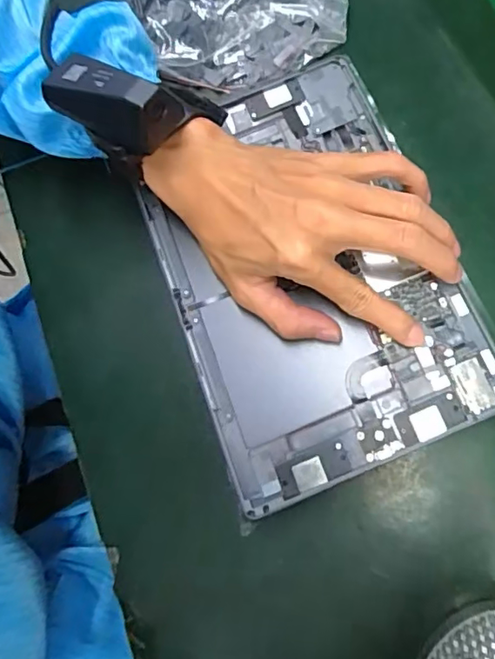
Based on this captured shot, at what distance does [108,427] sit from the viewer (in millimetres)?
369

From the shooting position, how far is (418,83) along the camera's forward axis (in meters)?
0.367

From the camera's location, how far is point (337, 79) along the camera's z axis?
1.151 feet

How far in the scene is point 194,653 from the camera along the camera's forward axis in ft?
1.103

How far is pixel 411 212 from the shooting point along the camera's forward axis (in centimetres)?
27.6

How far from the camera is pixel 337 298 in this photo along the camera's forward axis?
11.71 inches

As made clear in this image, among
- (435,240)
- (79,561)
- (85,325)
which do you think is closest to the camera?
(435,240)

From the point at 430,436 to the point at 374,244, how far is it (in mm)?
112

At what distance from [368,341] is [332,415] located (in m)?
0.048

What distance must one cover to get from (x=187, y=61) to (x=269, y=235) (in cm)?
19.7

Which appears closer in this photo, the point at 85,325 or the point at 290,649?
the point at 290,649

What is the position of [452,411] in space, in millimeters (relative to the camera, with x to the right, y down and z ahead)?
(117, 45, 301)

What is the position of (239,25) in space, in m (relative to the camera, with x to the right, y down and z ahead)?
(-0.006, -0.230, 0.381)

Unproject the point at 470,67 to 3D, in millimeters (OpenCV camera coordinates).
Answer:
(166, -197, 362)

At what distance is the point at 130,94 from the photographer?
25.6cm

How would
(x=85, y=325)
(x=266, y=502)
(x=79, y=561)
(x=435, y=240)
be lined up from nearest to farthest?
1. (x=435, y=240)
2. (x=266, y=502)
3. (x=85, y=325)
4. (x=79, y=561)

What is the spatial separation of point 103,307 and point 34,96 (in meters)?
0.143

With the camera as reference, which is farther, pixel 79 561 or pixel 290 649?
pixel 79 561

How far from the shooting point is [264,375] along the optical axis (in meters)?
0.331

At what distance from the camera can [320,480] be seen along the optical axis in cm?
31.0

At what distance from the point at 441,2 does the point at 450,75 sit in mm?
70

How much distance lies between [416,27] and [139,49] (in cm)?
21.7

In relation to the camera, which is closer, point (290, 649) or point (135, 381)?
point (290, 649)
